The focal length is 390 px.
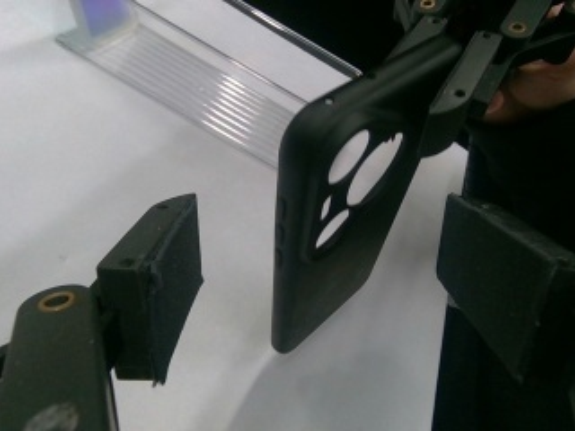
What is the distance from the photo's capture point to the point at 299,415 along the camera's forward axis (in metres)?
0.22

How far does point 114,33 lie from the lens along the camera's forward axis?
1.215 feet

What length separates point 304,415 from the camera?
0.22 meters

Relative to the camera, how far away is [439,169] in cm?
44.8

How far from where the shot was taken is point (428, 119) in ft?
0.41

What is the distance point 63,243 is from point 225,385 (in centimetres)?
12.7

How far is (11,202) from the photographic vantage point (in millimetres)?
232

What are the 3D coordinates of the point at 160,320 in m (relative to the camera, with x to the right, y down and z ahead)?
(-0.026, 0.021, 0.078)

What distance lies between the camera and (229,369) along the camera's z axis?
223mm

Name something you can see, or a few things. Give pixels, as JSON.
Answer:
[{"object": "phone case", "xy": [322, 261]}]

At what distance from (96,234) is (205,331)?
0.09 metres

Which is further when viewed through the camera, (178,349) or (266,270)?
(266,270)

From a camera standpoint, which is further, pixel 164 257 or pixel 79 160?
pixel 79 160

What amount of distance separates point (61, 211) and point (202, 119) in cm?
14.7

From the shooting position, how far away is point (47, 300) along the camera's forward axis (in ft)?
0.23

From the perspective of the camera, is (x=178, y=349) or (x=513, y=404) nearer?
(x=178, y=349)

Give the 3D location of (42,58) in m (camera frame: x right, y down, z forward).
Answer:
(-0.202, -0.130, 0.315)

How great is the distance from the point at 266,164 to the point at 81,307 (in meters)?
0.28
